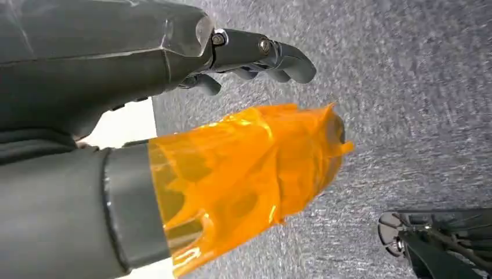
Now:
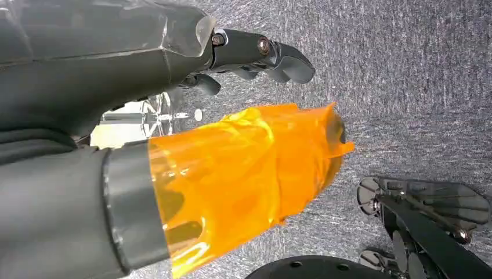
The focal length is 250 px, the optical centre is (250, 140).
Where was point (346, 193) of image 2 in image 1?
[367, 233]
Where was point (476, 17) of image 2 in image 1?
[458, 31]
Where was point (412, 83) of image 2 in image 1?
[410, 106]
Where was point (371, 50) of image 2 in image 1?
[361, 79]
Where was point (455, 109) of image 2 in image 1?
[463, 126]
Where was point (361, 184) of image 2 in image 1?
[380, 221]
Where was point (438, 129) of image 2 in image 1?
[452, 150]
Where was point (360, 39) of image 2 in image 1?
[348, 71]
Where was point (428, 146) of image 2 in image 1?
[445, 170]
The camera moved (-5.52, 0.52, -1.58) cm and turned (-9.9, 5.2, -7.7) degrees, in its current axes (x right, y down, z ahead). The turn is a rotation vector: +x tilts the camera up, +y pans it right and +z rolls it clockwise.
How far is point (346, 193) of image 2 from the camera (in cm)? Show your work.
Same point in image 1: (367, 233)
Lens distortion: small
Without the rotation = (367, 233) rotated by (9.9, -5.2, 7.7) degrees = (326, 196)
Parallax in x = 326 - 346 = -20 px
Pixels from centre = 326 - 250 = 76 px
Depth = (focal length * move right - pixels from centre * move ahead) / parallax = (250 * (-5.52) - 76 * (-1.58)) / (-20) = (-1380 - (-120.08)) / (-20) = -1259.92 / (-20) = 63.0 cm
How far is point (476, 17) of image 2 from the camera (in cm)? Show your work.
Same point in image 1: (458, 31)
Lens distortion: small
Without the rotation = (458, 31) rotated by (9.9, -5.2, 7.7) degrees = (452, 15)
Parallax in x = 452 - 476 = -24 px
Pixels from centre = 452 - 250 = 202 px
Depth = (focal length * move right - pixels from centre * move ahead) / parallax = (250 * (-5.52) - 202 * (-1.58)) / (-24) = (-1380 - (-319.16)) / (-24) = -1060.84 / (-24) = 44.2 cm
